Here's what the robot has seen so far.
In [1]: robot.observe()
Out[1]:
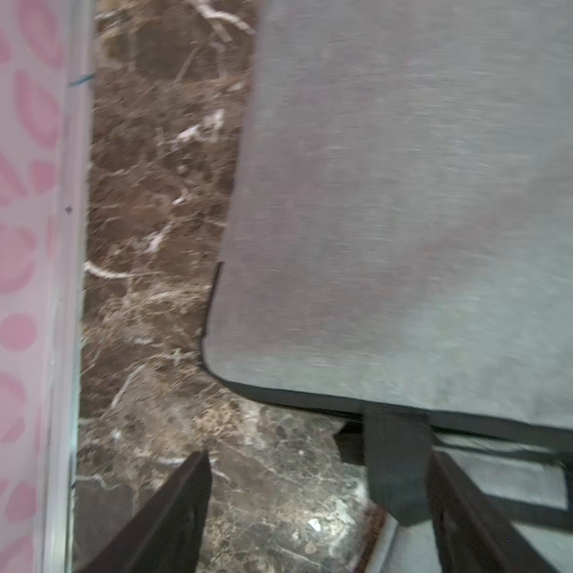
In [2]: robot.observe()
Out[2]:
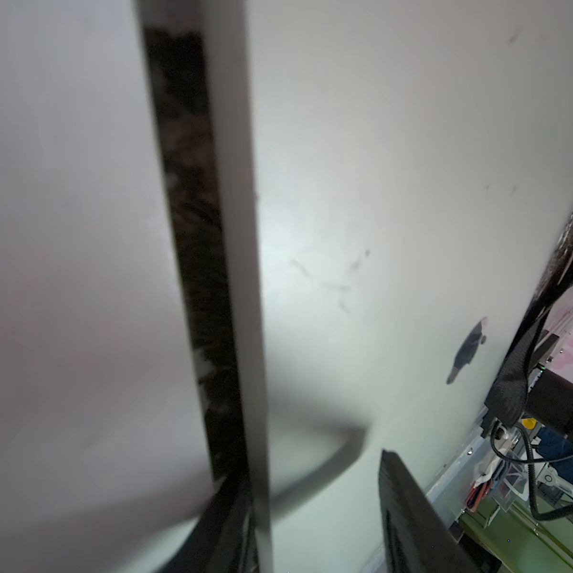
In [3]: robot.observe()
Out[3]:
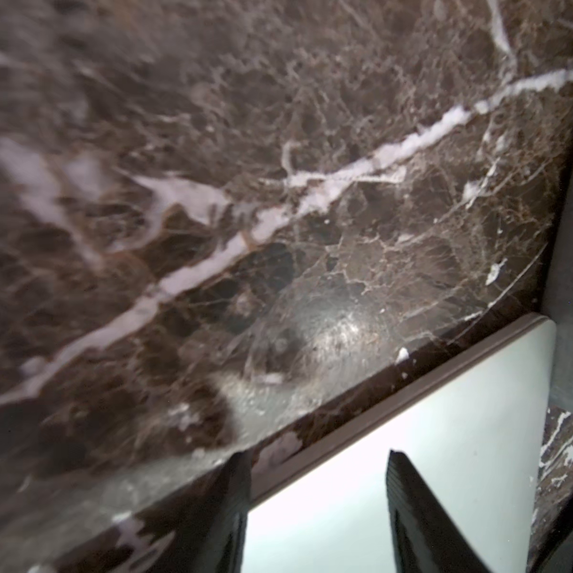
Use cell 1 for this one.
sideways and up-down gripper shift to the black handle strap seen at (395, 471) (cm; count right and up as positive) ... [3.8, -5.9]
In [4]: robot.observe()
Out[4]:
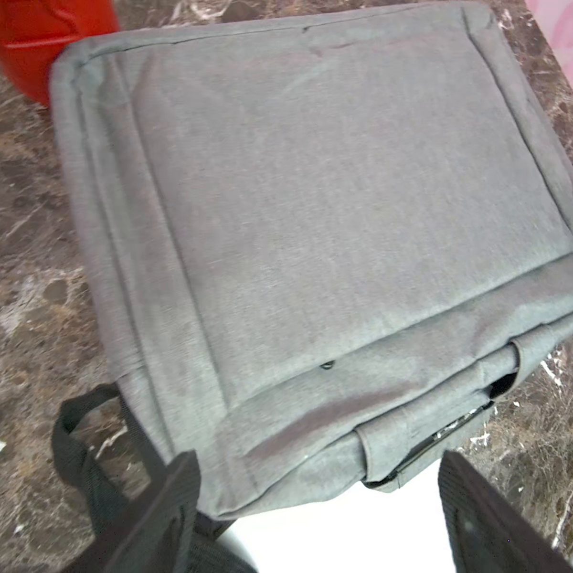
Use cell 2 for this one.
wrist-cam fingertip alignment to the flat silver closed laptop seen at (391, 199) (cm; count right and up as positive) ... [1.4, 7.4]
